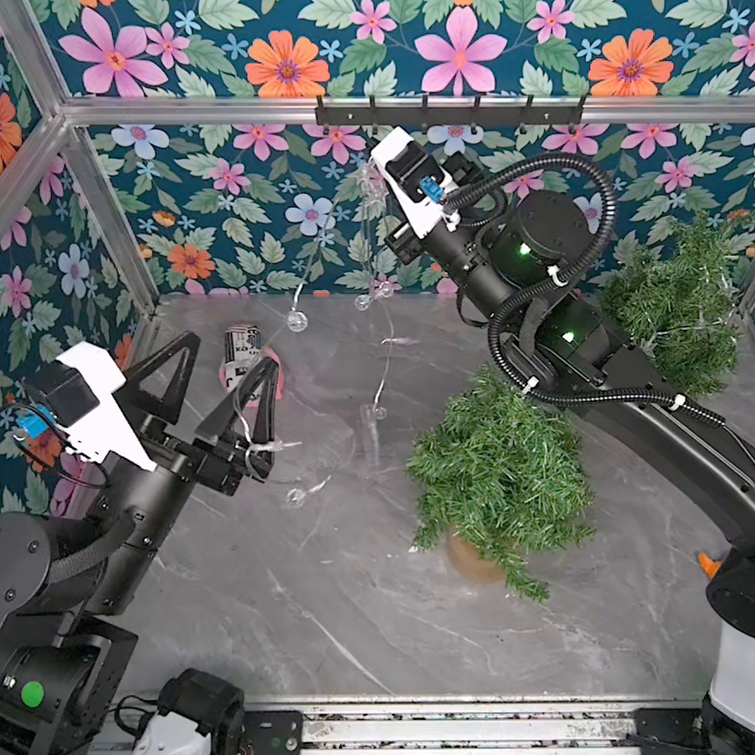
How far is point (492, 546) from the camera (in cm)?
75.5
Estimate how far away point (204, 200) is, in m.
1.086
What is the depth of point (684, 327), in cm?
80.7
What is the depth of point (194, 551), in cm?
90.7
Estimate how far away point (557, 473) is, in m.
0.651
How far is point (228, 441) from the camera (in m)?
0.423
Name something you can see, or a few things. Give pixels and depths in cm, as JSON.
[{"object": "black hook rail", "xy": [372, 117], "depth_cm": 93.3}]
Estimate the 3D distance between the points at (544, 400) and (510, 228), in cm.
14.0
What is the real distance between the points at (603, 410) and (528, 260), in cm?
13.5
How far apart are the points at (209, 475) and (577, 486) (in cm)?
38.3
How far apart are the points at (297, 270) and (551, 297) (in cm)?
80.7
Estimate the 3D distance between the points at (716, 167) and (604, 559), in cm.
66.8
